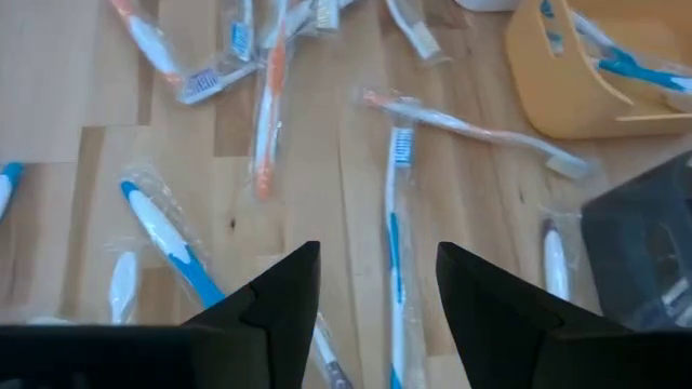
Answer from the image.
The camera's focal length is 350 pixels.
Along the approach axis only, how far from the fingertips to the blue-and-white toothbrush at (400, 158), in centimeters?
15.0 cm ahead.
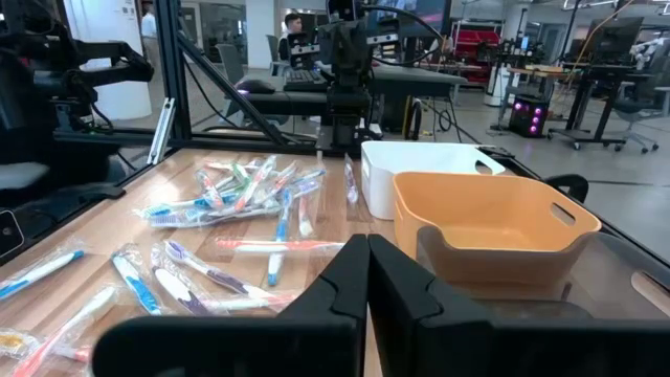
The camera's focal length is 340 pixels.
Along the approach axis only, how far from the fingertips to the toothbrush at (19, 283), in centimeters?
17.2 cm ahead.
